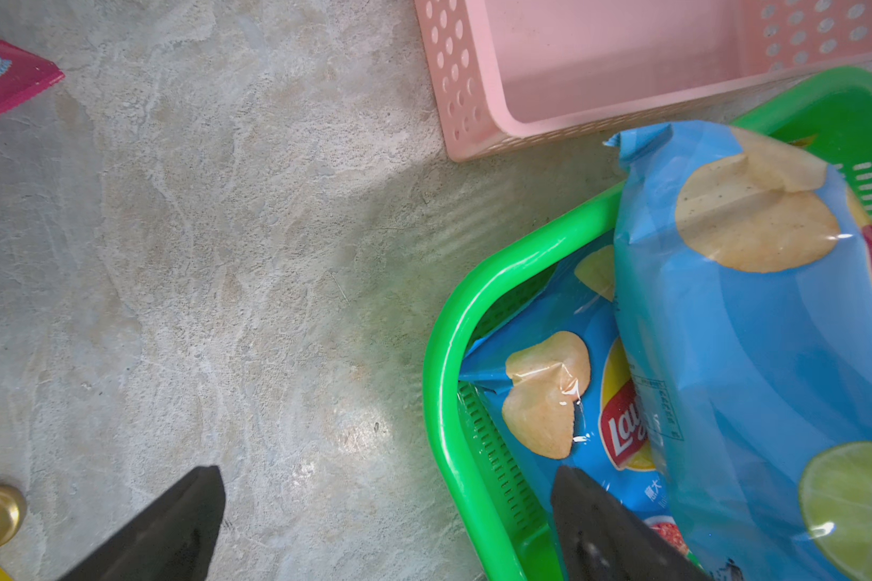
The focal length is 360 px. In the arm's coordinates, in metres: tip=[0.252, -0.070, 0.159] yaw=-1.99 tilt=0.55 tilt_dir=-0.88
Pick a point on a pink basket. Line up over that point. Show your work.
Pink basket: pixel (579, 38)
Spot straight below the gripper: (332, 358)
Error right in the picture ≈ 0.187 m
Error up in the picture ≈ 0.224 m
Picture right, in the arm's axes = (cos(yaw), sin(yaw)) = (cos(-1.99), sin(-1.99)) = (-0.407, -0.913)
Picture up, in the arm's axes = (-sin(yaw), cos(yaw)) = (0.913, -0.407)
Move = error right * picture right + error up * picture up = 0.187 * (-0.407, -0.913) + 0.224 * (0.913, -0.407) = (0.128, -0.262) m
New position = tip + move = (0.252, -0.070) + (0.128, -0.262) = (0.380, -0.332) m
Distance to move = sqrt(0.128^2 + (-0.262)^2) = 0.292 m
Lined up to begin with (within 0.02 m)? 0.292 >= 0.02, so no
